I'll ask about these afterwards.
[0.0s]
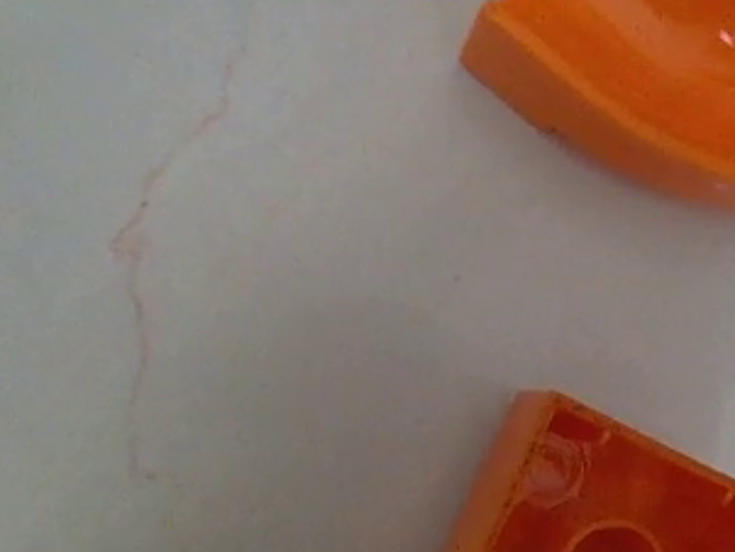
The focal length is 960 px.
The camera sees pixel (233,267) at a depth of 0.127 m.
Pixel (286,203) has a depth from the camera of 0.128 m.
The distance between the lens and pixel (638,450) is 0.105 m.
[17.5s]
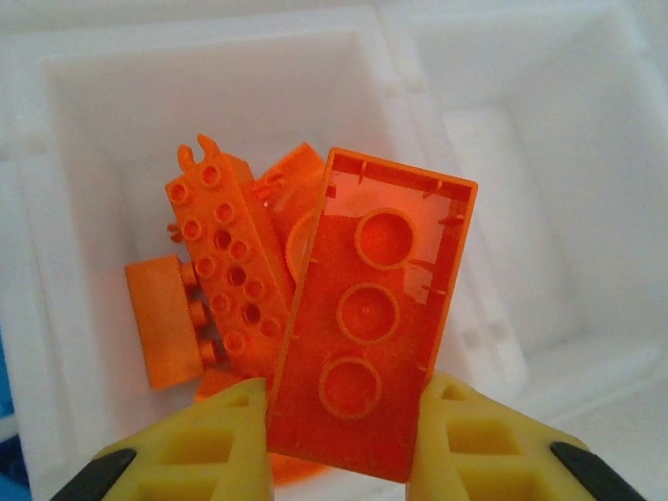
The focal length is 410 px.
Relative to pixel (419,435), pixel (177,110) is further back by 0.086 m.
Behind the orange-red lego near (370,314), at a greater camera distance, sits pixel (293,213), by 0.087 m.
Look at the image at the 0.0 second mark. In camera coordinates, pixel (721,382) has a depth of 0.127 m.
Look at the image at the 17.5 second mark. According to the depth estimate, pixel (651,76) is 0.176 m from the camera.
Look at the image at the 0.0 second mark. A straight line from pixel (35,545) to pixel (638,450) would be 0.075 m long.
